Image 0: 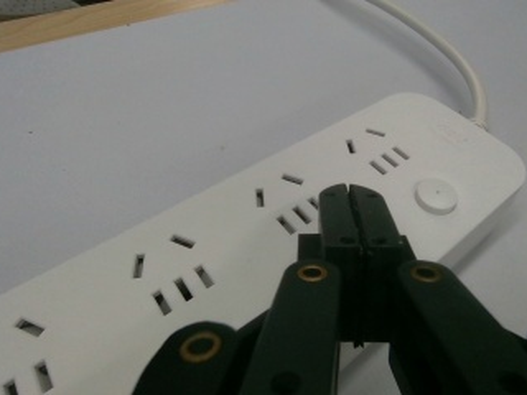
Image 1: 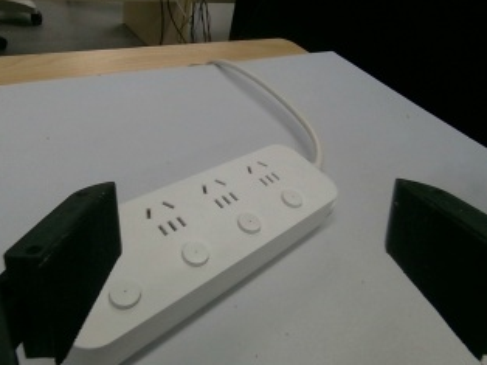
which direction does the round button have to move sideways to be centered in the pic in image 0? left
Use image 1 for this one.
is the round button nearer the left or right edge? left
